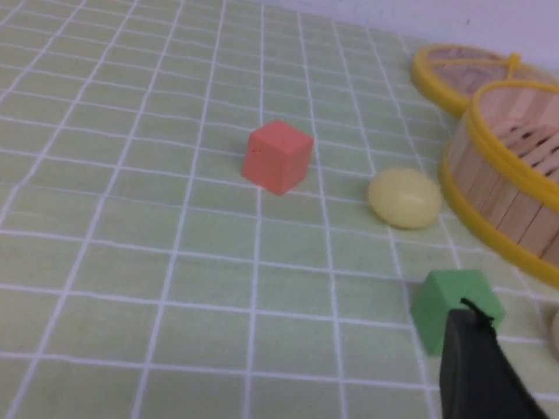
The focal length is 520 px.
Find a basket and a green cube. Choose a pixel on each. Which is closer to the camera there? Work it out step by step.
Basket: pixel (547, 187), depth ≈ 35.6 cm
Green cube: pixel (449, 286), depth ≈ 29.8 cm
Compare the depths: 29.8 < 35.6
Closer: green cube
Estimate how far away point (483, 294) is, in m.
0.299
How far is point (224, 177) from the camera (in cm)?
37.9
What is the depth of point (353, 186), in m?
0.413
